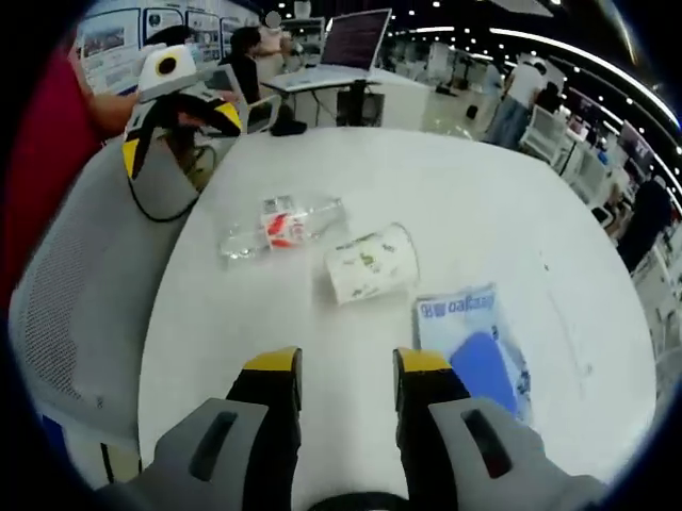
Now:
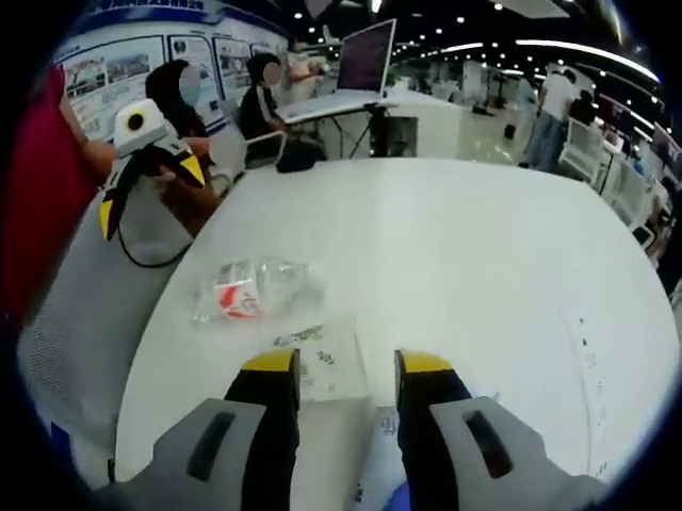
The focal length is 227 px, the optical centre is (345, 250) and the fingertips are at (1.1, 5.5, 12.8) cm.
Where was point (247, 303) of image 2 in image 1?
[294, 229]
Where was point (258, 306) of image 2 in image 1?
[302, 232]
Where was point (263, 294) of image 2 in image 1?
[309, 220]
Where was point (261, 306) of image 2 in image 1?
[304, 232]
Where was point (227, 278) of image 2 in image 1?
[274, 208]
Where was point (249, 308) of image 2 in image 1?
[294, 234]
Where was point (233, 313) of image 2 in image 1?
[277, 241]
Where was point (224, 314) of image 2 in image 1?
[267, 243]
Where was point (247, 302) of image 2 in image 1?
[294, 228]
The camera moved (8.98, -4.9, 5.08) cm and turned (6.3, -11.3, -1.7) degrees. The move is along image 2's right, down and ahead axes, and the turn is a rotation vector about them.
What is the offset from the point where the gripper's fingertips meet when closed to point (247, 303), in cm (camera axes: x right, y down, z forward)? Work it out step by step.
In image 1: (294, 229)
Lens distortion: too large to triangulate
Estimated depth ≈ 20.5 cm
Right of the camera ≈ -9.7 cm
Down from the camera ≈ 5.3 cm
From the fingertips = (right, down, depth) − fingertips = (-9.7, 5.3, 20.5) − (1.1, 5.5, 12.8) = (-10.8, -0.2, 7.7) cm
Between the fingers? no
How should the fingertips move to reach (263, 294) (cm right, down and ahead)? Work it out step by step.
In image 1: (309, 220)
Lens distortion: small
Without the rotation = (309, 220) rotated by (-6.3, 11.3, 1.7) degrees = (355, 245)
Parallax in x = 355 − 263 = 92 px
Pixels from centre = 355 − 345 = 10 px
Depth = (focal length × move right − pixels from centre × move ahead) / parallax = (227 × 8.98 − 10 × 5.08) / 92 = (2038.46 − 50.8) / 92 = 1987.66 / 92 = 21.6 cm
Right of the camera ≈ -8.3 cm
Down from the camera ≈ 4.4 cm
From the fingertips = (right, down, depth) − fingertips = (-8.3, 4.4, 21.6) − (1.1, 5.5, 12.8) = (-9.4, -1.1, 8.8) cm
Between the fingers? no
